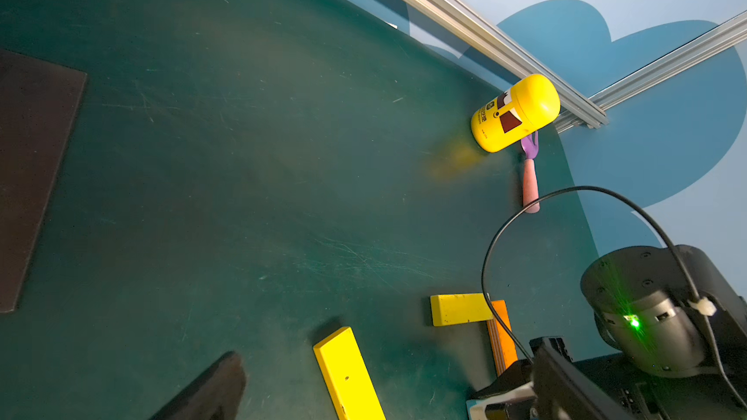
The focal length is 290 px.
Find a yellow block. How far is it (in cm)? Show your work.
Position in the image: (339, 360)
Edge pixels: (329, 390), (368, 375)
Size in pixels = sqrt((368 - 329)**2 + (390 - 375)**2) = 42 px
Real size ~ 3.1 cm
Distance from the camera = focal length * real size / size in pixels = 290 * 3.1 / 42 = 21.4 cm
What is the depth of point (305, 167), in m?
0.268
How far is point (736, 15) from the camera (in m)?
0.505
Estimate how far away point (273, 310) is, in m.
0.216
